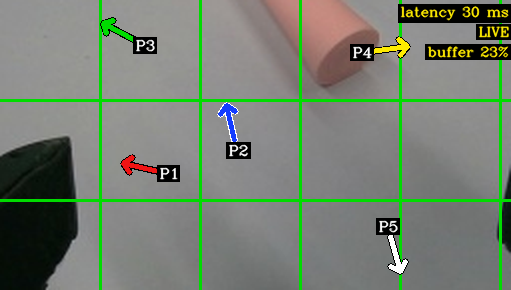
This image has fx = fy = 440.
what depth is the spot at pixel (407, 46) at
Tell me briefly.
It's about 19.6 centimetres away.

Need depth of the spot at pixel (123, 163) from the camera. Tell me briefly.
It's about 17.6 centimetres away.

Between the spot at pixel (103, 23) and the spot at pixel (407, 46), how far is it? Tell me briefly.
Around 15.0 centimetres, point to point.

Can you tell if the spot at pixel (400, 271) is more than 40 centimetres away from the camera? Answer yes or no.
no

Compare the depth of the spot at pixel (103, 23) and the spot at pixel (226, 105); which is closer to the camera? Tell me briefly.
The spot at pixel (226, 105), I think.

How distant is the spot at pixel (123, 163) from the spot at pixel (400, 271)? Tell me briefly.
Somewhere around 11.1 centimetres.

